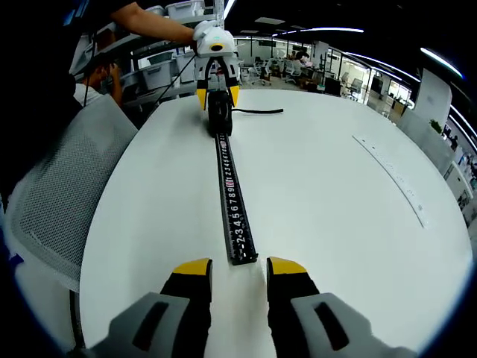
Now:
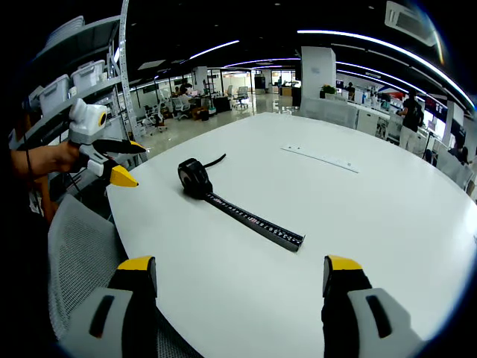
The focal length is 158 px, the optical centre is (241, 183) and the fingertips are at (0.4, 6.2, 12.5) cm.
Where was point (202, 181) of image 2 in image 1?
[223, 116]
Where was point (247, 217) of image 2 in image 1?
[228, 177]
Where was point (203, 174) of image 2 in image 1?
[226, 109]
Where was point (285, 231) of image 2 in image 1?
[245, 225]
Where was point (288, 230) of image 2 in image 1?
[249, 228]
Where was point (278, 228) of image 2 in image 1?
[243, 215]
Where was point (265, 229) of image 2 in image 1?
[229, 204]
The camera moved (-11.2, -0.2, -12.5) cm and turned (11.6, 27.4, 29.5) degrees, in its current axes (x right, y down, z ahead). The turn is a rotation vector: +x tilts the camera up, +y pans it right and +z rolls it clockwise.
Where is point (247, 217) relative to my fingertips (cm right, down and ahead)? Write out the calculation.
In image 1: (228, 177)
Lens distortion: small
Without the rotation = (228, 177) rotated by (-11.6, -27.4, -29.5) degrees = (152, 241)
Shift in x = 152 - 247 = -95 px
Pixels from centre = 152 - 241 = -89 px
Depth = (focal length * move right - pixels from centre * move ahead) / shift = (158 * (-11.2) - (-89) * (-12.5)) / (-95) = (-1769.6 - 1112.5) / (-95) = -2882.1 / (-95) = 30.3 cm
Right of the camera = (x - centre x) * depth / focal length = (247 - 241) * 30.3 / 158 = 1.2 cm
Down from the camera = (y - centre y) * depth / focal length = (217 - 183) * 30.3 / 158 = 6.5 cm
Offset = (right, down, depth) - fingertips = (1.2, 6.5, 30.3) - (0.4, 6.2, 12.5) = (0.8, 0.3, 17.8) cm
Would the fingertips close on that exact spot? no
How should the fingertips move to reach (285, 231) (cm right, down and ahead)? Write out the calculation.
In image 1: (245, 225)
Lens distortion: small
Without the rotation = (245, 225) rotated by (-11.6, -27.4, -29.5) degrees = (199, 278)
Shift in x = 199 - 285 = -86 px
Pixels from centre = 199 - 241 = -42 px
Depth = (focal length * move right - pixels from centre * move ahead) / shift = (158 * (-11.2) - (-42) * (-12.5)) / (-86) = (-1769.6 - 525) / (-86) = -2294.6 / (-86) = 26.7 cm
Right of the camera ≈ 7.8 cm
Down from the camera ≈ 8.5 cm
Offset = (right, down, depth) - fingertips = (7.8, 8.5, 26.7) - (0.4, 6.2, 12.5) = (7.4, 2.3, 14.2) cm
Would the fingertips close on that exact spot? no
